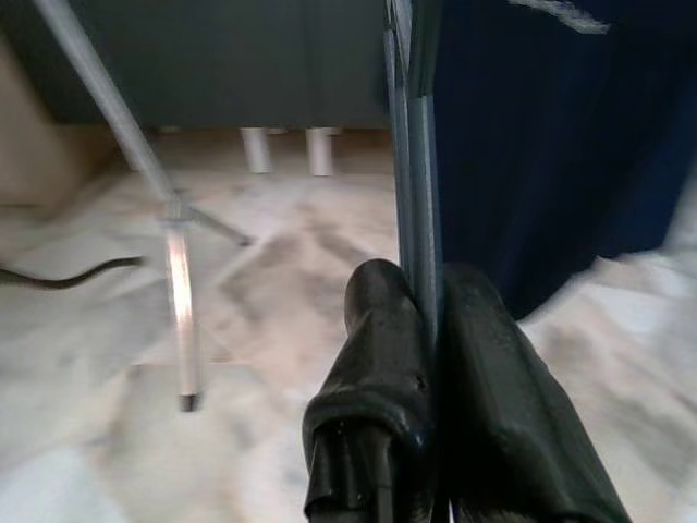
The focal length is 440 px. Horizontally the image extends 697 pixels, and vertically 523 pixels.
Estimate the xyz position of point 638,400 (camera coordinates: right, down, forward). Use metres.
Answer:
(0.537, 0.266, 0.811)

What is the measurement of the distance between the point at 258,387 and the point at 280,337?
0.12 meters

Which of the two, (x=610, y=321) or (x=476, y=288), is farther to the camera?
(x=610, y=321)

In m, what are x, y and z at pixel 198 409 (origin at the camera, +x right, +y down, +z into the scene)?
(-0.284, 0.284, 0.817)

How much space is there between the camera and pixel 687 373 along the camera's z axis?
844mm

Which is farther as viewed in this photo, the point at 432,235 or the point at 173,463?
the point at 173,463

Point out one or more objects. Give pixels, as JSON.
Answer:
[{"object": "thin blue hanger", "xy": [417, 163]}]

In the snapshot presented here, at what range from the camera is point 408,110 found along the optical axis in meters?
0.08

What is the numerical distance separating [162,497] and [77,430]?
0.22 m

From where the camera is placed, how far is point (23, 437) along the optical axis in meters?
0.80

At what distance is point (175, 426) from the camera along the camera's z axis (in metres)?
0.80

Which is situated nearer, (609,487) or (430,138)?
(609,487)

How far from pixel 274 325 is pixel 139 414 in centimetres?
30.5

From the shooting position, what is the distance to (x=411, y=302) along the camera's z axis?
0.08 meters

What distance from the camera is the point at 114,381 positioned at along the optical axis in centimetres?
86.1

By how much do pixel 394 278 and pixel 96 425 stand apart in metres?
0.92

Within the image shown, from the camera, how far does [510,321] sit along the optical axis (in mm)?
70

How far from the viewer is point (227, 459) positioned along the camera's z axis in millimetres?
759
